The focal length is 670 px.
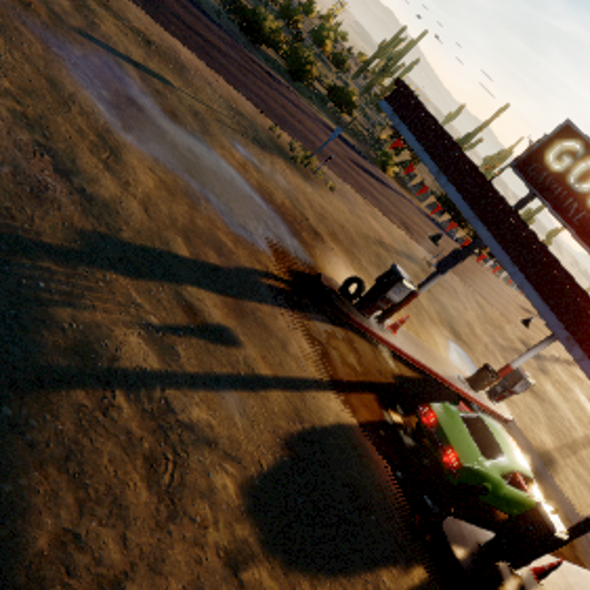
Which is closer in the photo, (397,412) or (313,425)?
(313,425)

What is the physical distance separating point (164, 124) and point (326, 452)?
939 centimetres

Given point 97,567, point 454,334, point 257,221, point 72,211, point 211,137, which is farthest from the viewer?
point 454,334

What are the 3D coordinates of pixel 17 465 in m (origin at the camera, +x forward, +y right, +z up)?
(6.42, -2.78, -1.70)

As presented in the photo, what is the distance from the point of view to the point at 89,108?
538 inches

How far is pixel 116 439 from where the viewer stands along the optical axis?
7738 mm

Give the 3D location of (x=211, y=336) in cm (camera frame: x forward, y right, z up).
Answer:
(1120, -145, -71)

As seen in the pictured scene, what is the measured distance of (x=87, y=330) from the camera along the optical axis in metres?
8.64

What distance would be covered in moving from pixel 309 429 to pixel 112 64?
1057 centimetres

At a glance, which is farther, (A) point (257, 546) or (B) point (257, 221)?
(B) point (257, 221)

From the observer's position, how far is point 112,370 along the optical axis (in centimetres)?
851

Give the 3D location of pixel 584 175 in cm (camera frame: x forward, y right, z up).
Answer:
(1523, 615, 255)

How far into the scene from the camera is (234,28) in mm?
34728

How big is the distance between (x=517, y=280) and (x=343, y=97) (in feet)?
103

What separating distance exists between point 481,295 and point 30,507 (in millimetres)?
34646

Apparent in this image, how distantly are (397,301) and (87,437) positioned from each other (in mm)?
12208

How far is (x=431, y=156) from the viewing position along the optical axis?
50.7 feet

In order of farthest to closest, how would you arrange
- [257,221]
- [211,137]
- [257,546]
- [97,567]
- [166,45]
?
[166,45]
[211,137]
[257,221]
[257,546]
[97,567]

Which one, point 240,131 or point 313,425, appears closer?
point 313,425

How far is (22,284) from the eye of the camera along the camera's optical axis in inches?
325

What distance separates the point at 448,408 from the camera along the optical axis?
613 inches

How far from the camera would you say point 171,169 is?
15035 millimetres

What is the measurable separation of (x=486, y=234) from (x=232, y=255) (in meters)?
5.15
